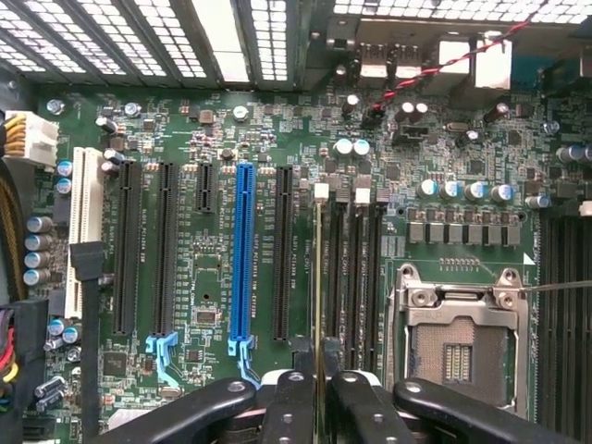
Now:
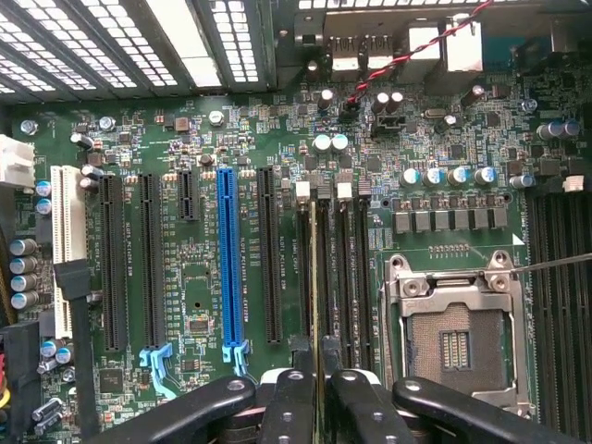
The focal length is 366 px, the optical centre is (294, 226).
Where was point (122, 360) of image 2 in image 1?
[127, 344]
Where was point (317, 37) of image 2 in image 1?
[349, 42]
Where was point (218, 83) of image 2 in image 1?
[246, 79]
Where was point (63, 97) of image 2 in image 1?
[91, 80]
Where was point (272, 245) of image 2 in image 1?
[286, 244]
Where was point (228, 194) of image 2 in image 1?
[247, 190]
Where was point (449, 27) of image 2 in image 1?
[480, 43]
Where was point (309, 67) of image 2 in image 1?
[337, 70]
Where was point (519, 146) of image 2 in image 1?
[538, 167]
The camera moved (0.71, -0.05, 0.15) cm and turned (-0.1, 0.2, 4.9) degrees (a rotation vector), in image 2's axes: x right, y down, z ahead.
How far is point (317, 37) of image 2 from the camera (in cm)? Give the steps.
Same point in image 1: (349, 42)
Lens distortion: small
With the camera's turn undone = (349, 42) rotated by (0.1, -0.2, -4.9) degrees = (332, 37)
Shift in x = 332 - 317 = 15 px
Pixels from centre = 332 - 294 = 38 px
Depth = (focal length * move right - pixels from centre * move ahead) / shift = (366 * 0.71 - 38 * 0.15) / 15 = (259.86 - 5.7) / 15 = 254.16 / 15 = 16.9 cm
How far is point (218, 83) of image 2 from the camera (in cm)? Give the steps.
Same point in image 1: (246, 79)
Lens distortion: small
With the camera's turn undone = (246, 79) rotated by (0.1, -0.2, -4.9) degrees = (232, 83)
Shift in x = 232 - 218 = 14 px
Pixels from centre = 232 - 294 = -62 px
Depth = (focal length * move right - pixels from centre * move ahead) / shift = (366 * 0.71 - (-62) * 0.15) / 14 = (259.86 - (-9.3)) / 14 = 269.16 / 14 = 19.2 cm
